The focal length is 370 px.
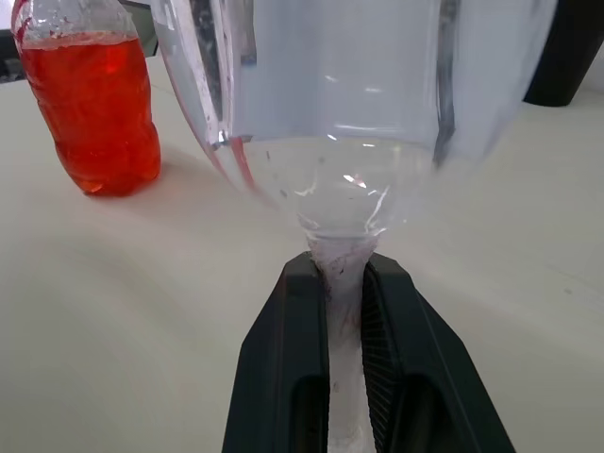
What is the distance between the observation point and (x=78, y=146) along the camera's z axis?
23.4 cm

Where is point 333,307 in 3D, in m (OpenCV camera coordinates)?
(0.008, 0.018, 0.082)

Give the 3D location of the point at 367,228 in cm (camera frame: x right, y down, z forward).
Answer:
(1.6, 0.1, 8.5)

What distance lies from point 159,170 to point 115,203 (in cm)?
4.2

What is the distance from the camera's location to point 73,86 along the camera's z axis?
214 mm

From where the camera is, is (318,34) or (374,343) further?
(318,34)

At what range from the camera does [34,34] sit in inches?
7.85

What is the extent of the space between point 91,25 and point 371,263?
222 millimetres

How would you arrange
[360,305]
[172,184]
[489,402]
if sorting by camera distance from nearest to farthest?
[489,402]
[360,305]
[172,184]

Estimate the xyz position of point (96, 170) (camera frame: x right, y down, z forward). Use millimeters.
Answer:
(-133, -37, 246)

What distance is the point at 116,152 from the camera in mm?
247

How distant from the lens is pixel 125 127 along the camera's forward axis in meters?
0.242

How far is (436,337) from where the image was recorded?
6.5 centimetres

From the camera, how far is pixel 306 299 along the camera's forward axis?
0.070 meters

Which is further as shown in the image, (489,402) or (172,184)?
(172,184)

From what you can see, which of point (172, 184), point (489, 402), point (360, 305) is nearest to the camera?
point (489, 402)

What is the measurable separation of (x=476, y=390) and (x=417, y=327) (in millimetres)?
13

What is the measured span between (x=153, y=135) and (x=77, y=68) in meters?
0.064

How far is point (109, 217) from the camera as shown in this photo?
0.802 ft

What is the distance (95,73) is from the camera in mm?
217

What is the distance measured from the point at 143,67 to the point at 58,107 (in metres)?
0.058
